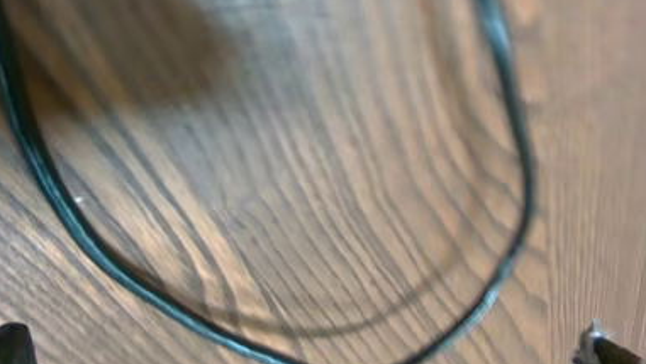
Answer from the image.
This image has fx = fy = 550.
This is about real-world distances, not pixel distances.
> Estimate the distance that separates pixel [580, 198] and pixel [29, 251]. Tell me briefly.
0.232 metres
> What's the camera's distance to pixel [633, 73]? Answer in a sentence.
I'd say 0.230 metres.
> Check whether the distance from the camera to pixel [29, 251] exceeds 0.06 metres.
yep
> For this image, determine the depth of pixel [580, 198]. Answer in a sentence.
Its depth is about 0.261 metres.
